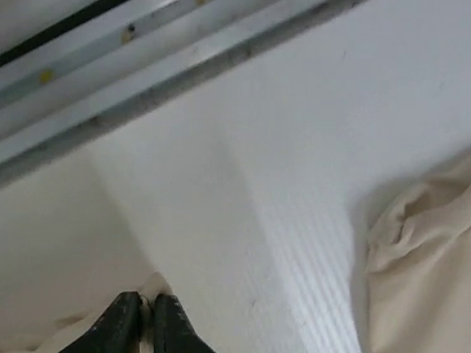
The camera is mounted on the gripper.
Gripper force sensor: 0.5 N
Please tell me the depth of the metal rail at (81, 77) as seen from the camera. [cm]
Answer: 22.7
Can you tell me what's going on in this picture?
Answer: A dark gripper reaches in from the bottom edge over a white surface, with beige fabric at its tips. More beige fabric lies at the right, and a silvery metal rail runs diagonally across the top left. The picture is a bit blurry.
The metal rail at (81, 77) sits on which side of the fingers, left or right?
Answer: left
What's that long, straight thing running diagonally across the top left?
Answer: A metal rail
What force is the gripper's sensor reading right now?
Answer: 0.5 N
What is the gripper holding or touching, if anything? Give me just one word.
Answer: Fabric
